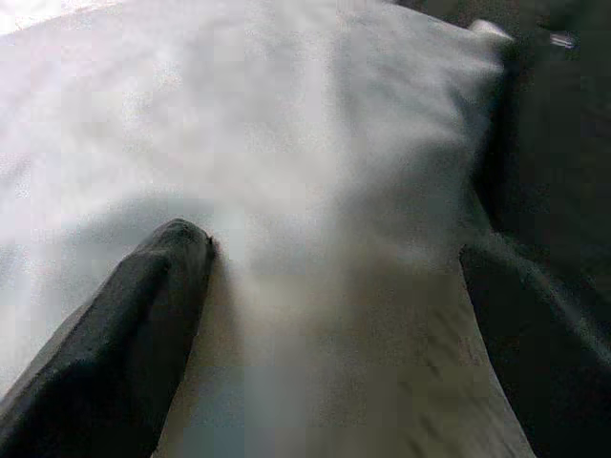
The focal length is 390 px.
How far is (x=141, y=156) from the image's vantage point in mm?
115

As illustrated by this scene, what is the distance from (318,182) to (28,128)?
9.2 centimetres

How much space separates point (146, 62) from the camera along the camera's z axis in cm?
15.5

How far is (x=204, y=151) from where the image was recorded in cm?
12.0

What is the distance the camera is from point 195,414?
82 millimetres

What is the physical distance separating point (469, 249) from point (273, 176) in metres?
0.058

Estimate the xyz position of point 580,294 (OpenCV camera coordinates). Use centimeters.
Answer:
(4.6, 1.2, 6.6)

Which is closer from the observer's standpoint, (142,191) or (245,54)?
(142,191)

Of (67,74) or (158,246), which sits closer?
(158,246)

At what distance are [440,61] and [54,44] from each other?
24.1 centimetres

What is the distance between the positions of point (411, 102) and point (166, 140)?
0.133 m

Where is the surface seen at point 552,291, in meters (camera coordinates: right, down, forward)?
(0.042, 0.011, 0.067)

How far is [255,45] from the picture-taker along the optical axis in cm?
18.5

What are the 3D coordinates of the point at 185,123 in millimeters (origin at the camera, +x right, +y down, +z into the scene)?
(-39, -34, 129)

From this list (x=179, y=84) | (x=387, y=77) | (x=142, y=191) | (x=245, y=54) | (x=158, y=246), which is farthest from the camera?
(x=387, y=77)

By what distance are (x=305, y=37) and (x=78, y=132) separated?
130 millimetres

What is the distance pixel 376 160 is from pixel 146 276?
0.091m

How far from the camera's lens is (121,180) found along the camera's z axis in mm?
107

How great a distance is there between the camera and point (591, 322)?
0.197ft

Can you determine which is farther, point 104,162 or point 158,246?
point 104,162

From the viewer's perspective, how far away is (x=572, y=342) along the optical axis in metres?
0.061

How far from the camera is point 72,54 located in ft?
0.524

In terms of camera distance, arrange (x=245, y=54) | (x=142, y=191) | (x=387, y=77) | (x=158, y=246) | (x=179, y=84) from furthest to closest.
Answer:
(x=387, y=77), (x=245, y=54), (x=179, y=84), (x=142, y=191), (x=158, y=246)
